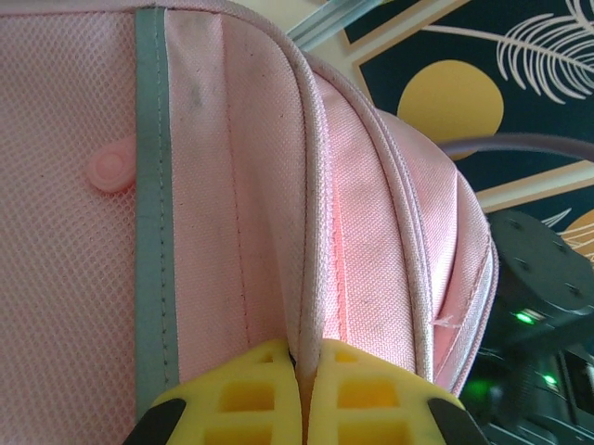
- By what amount is the point at [119, 244] deeper than the point at [365, 395]?
- 4.6 cm
- Give me the depth of the point at [415, 30].
- 64.7 cm
- Find the real distance, not the image one, between the point at [415, 30] and the point at [365, 395].
- 71.7 cm
- Where along the depth axis is the point at [98, 99], counting from the camera?
- 13.4 cm
- Can you tell how far the point at [390, 431] is from the camera?
- 5.9 cm
- please estimate depth for the point at [161, 41]
- 13.8 cm
- Quick one: depth of the point at [572, 252]?
- 18.8 cm
- Calculate the distance from the point at [98, 99] to the point at [119, 244].
- 5.6 cm
